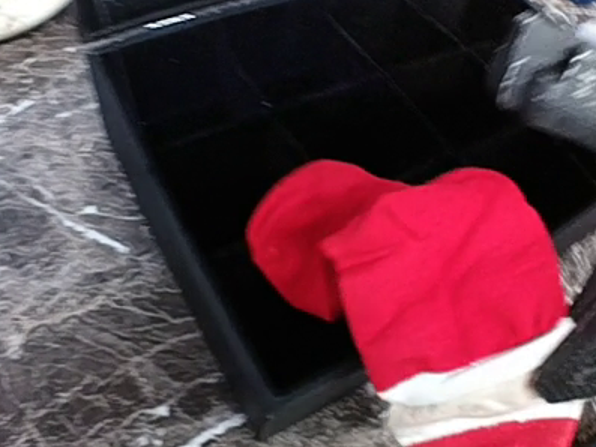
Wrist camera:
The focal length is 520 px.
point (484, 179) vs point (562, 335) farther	point (484, 179)
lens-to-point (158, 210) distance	24.7 cm
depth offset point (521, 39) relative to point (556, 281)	-5.8 cm
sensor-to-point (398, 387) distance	17.8 cm
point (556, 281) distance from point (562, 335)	2.0 cm
